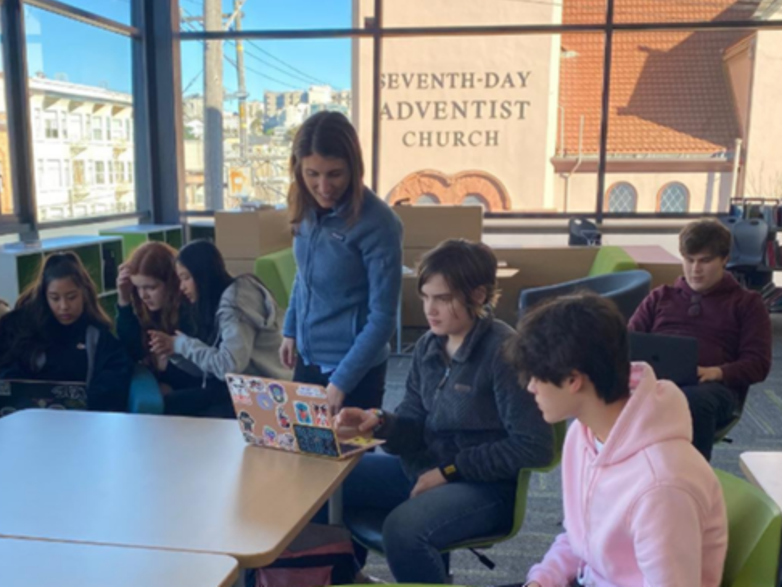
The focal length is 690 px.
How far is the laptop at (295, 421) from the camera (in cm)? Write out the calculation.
Edge pixels: (236, 419), (384, 441)
Real size ~ 34.6 cm
Size in pixels = sqrt((384 - 236)**2 + (441 - 419)**2) = 150 px
Depth = focal length * real size / size in pixels = 690 * 34.6 / 150 = 159.2 cm
